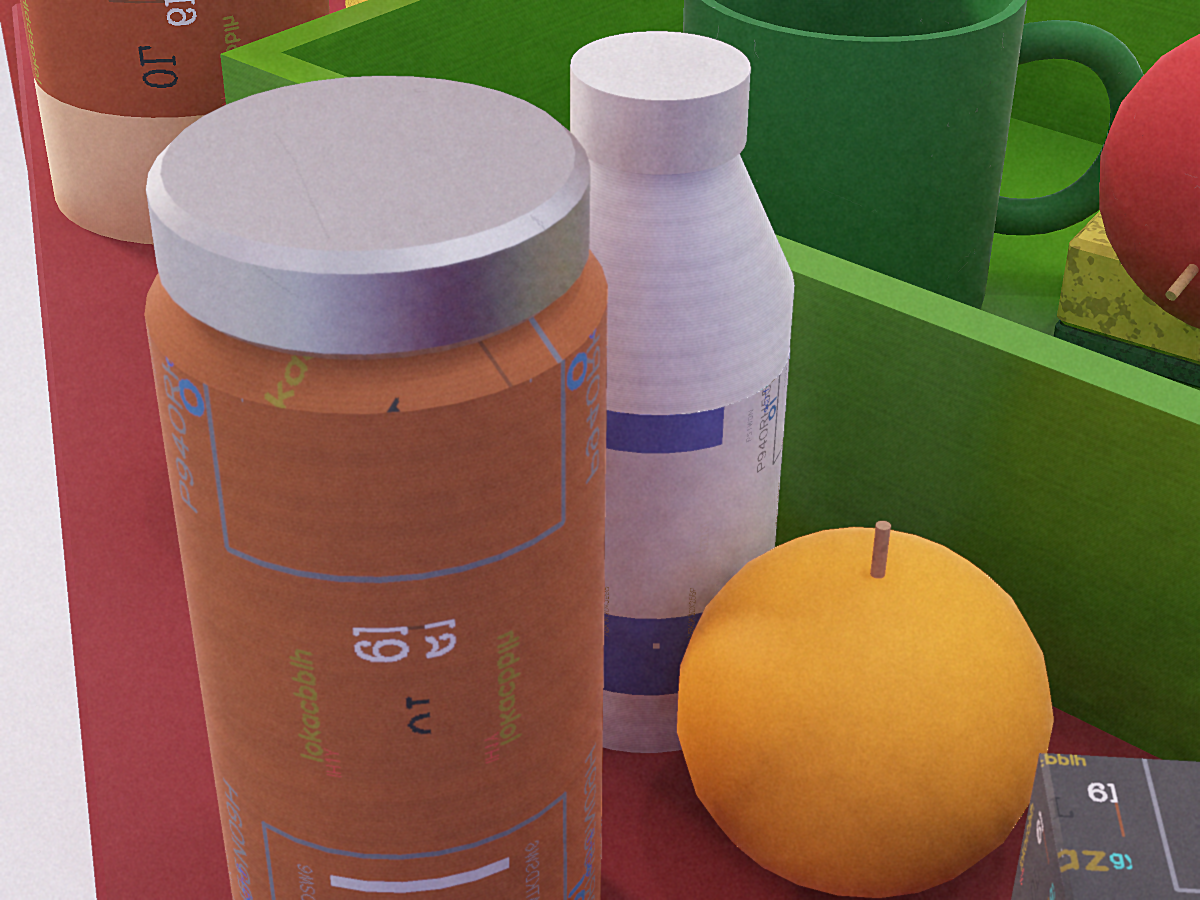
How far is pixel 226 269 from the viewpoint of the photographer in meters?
0.220

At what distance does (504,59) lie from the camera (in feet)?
1.725

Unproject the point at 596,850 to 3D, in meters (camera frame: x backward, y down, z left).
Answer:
(-0.299, 0.066, 0.001)

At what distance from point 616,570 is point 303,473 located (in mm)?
113

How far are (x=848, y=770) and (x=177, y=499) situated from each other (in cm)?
11.5

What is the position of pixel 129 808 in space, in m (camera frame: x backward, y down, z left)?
(-0.343, 0.068, 0.089)

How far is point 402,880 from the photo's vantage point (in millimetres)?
269

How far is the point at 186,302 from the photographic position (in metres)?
0.229

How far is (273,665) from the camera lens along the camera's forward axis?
0.250 metres

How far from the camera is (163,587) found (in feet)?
1.308

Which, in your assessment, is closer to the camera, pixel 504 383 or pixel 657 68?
pixel 504 383

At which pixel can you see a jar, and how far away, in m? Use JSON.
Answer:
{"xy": [389, 485], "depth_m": 0.229}

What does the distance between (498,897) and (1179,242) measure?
0.219 meters

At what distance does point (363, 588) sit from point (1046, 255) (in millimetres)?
336

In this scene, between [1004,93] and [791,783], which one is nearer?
[791,783]

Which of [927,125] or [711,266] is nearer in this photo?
[711,266]

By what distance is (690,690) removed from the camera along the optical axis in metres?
0.314

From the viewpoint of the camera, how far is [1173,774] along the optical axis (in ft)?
0.819
